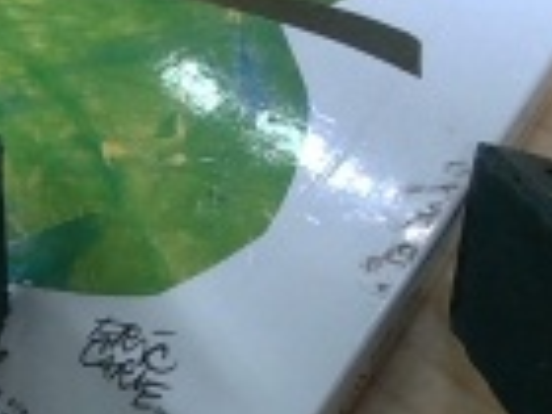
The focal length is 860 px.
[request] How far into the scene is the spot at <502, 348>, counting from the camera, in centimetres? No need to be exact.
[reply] 9
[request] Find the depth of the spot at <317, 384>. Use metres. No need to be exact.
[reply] 0.09
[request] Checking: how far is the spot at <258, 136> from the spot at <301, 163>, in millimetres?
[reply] 6
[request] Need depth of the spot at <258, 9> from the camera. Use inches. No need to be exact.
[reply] 4
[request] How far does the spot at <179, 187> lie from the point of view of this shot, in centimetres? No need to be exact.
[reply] 10
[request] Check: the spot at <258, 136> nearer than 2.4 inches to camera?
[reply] no
